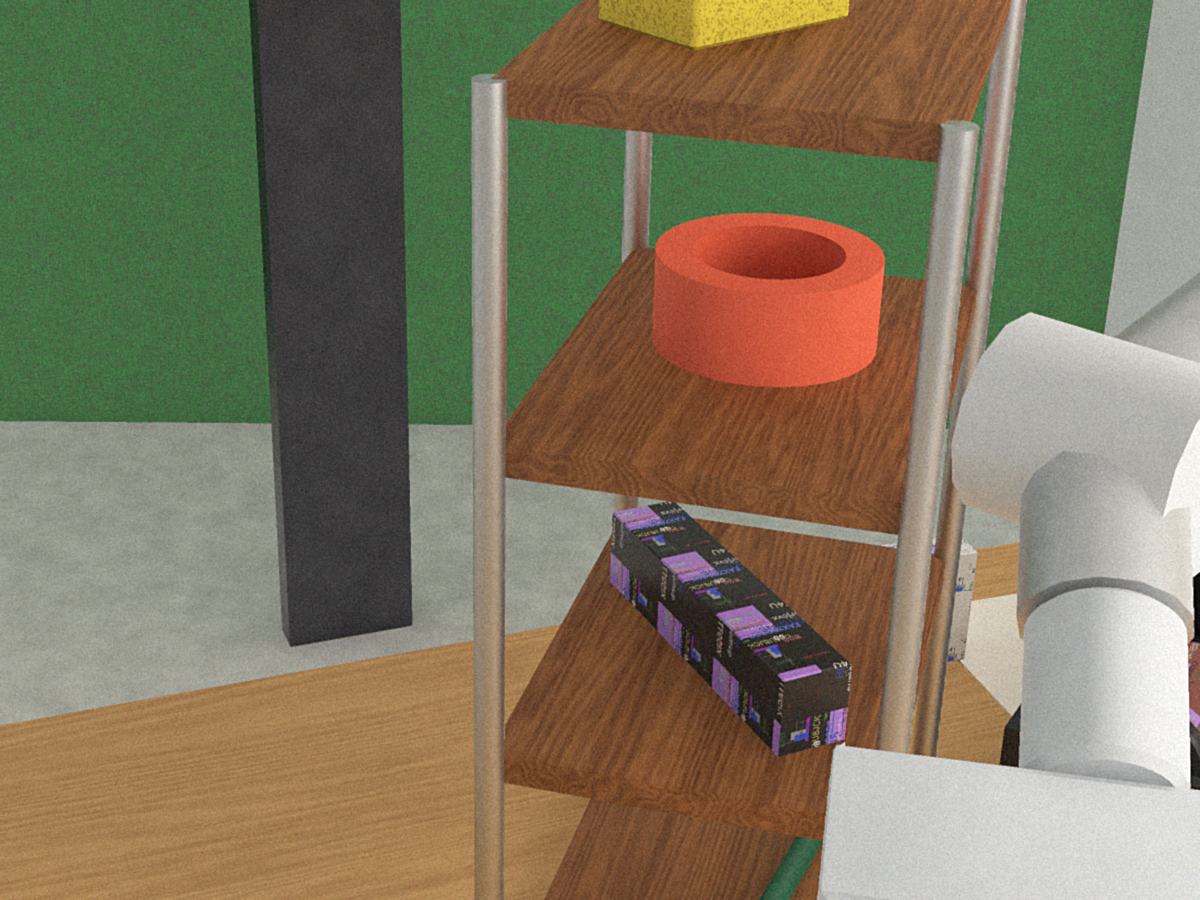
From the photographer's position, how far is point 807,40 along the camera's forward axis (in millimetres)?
893

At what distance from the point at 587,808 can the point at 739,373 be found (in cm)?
36.6

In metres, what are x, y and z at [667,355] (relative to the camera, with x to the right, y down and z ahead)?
(0.033, -0.047, 0.988)

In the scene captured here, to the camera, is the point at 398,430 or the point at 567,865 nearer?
the point at 567,865

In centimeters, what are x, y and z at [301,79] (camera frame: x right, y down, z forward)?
(-40.1, -49.8, 268.4)

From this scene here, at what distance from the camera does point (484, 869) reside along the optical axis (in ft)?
3.266

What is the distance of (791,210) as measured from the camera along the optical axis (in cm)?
361.5

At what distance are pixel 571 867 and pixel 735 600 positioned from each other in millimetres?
234

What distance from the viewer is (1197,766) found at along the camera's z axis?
3.854ft

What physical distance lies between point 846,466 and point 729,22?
20.2 cm

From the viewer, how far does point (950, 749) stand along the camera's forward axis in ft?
4.290

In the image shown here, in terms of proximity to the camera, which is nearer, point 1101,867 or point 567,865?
point 1101,867

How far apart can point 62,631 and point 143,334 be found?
772mm

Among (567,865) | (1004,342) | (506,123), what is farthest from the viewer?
(567,865)

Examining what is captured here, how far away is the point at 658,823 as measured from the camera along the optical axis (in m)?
1.202

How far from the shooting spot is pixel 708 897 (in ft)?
3.744

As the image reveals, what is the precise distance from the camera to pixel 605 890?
1.145 m

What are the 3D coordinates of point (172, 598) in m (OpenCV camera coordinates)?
(-0.682, 0.237, 3.183)

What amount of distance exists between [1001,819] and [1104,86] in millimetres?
3170

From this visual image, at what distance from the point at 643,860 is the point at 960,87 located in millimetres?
533

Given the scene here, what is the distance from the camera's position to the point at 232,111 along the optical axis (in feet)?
11.480

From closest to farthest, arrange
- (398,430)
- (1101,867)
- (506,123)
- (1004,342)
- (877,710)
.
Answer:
(1101,867), (1004,342), (506,123), (877,710), (398,430)
